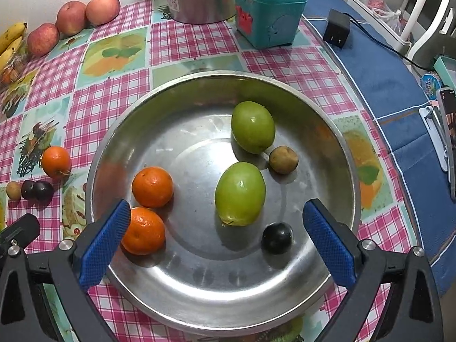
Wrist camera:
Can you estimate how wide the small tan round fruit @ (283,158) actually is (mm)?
24 mm.
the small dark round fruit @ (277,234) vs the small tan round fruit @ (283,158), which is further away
The small tan round fruit.
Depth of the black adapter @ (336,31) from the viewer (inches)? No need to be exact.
10 in.
